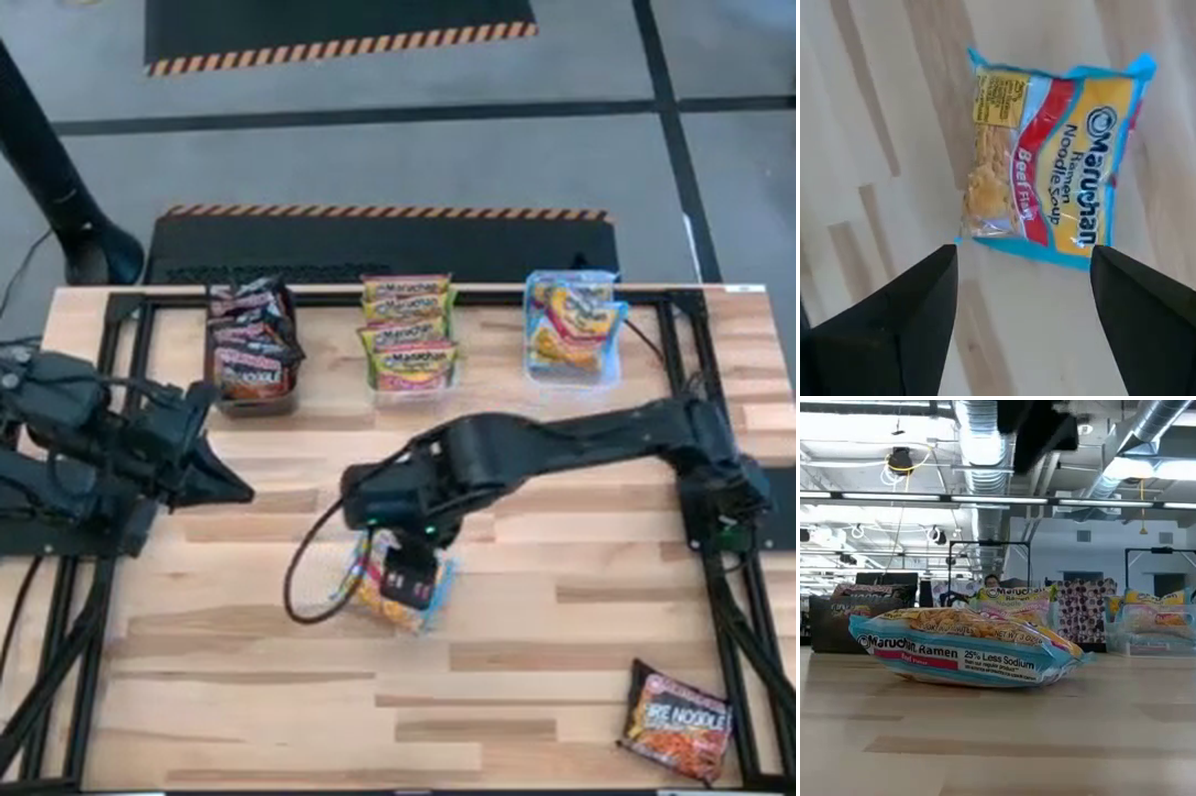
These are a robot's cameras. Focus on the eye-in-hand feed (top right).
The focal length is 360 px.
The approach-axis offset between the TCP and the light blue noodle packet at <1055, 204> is 4.8in.
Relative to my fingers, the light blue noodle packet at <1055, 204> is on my right.
